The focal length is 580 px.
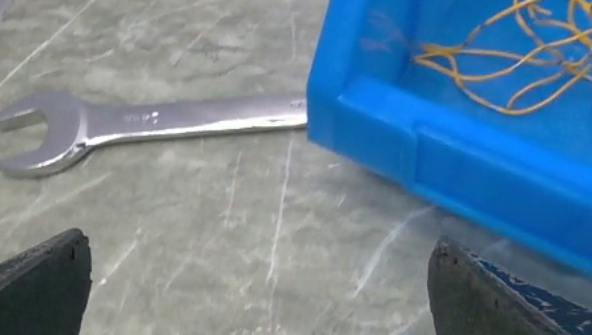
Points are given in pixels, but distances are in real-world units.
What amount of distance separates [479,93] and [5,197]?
0.220 m

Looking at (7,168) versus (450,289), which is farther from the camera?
(7,168)

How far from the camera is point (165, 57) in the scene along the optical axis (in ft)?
0.990

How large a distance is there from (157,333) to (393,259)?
97mm

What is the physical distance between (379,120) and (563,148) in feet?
0.320

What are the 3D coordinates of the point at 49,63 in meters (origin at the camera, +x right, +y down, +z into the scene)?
(-0.133, -0.056, 0.307)

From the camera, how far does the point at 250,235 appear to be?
0.240 meters

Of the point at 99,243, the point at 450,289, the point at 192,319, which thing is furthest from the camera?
the point at 99,243

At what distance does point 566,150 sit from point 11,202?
24.4 cm

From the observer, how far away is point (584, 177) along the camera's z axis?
173mm

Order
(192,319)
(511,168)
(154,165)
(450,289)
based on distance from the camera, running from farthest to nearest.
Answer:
(154,165)
(192,319)
(511,168)
(450,289)

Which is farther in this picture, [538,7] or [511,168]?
[538,7]

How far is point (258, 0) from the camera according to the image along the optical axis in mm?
322

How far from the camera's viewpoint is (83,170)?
26.5 centimetres

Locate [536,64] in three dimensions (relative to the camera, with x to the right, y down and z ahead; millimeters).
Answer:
(110, -47, 265)

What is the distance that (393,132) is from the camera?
0.192 meters

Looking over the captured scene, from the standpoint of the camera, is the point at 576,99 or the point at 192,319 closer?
the point at 192,319

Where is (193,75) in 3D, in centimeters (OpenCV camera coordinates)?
(-5.3, -4.7, 29.4)

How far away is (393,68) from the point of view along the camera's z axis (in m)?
0.240

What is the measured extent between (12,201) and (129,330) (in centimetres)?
8.9

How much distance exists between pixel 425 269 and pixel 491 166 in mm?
62

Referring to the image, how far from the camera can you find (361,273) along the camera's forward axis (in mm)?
228

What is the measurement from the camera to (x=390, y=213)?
9.52 inches
